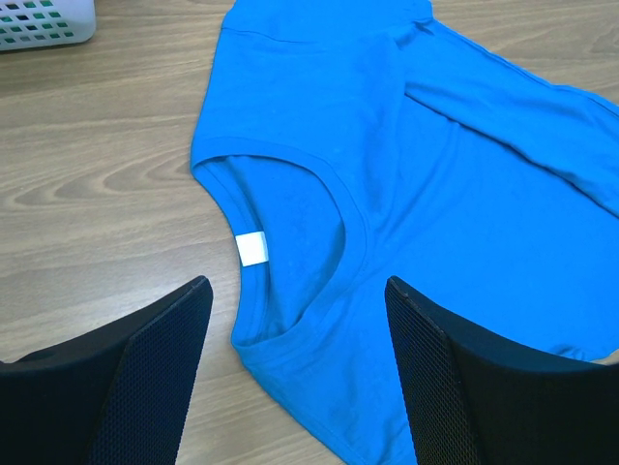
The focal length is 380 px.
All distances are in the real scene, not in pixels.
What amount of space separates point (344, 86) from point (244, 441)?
31.4 cm

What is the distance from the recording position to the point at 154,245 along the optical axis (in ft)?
0.972

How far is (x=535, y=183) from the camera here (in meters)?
0.374

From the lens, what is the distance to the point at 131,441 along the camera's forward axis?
0.085 m

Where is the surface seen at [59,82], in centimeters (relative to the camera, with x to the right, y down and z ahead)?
(-21.1, -12.9, 31.3)

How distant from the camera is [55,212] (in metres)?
0.289

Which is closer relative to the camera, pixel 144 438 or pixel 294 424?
pixel 144 438

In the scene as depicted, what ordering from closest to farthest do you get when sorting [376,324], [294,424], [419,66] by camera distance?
[294,424]
[376,324]
[419,66]

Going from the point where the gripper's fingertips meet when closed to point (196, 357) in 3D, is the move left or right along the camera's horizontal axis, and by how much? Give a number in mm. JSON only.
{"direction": "left", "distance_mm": 34}

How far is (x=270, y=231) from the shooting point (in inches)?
12.21

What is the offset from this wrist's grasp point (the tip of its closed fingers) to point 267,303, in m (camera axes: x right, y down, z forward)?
(-0.029, 0.034, 0.151)

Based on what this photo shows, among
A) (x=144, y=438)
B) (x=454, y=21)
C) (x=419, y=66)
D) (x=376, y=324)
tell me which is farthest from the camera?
(x=454, y=21)

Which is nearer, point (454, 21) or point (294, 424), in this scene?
point (294, 424)

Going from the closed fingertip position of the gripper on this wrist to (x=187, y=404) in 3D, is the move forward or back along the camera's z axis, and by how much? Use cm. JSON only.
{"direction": "back", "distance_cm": 2.7}

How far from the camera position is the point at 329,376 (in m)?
0.295

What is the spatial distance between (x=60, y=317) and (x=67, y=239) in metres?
0.058

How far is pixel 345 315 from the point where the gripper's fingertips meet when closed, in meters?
0.170

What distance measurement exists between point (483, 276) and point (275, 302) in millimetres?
189

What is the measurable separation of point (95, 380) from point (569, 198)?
0.434m

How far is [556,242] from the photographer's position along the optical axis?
36.3 cm

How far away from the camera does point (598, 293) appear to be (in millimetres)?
359

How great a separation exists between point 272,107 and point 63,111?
0.172 meters

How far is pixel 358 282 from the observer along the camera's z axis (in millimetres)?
317

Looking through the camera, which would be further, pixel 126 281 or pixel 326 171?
pixel 326 171

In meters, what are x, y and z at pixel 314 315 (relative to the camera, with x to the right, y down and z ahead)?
(0.002, 0.062, 0.303)

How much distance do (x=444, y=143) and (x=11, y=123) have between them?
37.4 centimetres

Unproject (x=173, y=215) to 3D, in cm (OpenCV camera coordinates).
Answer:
(-11.1, -1.7, 30.4)
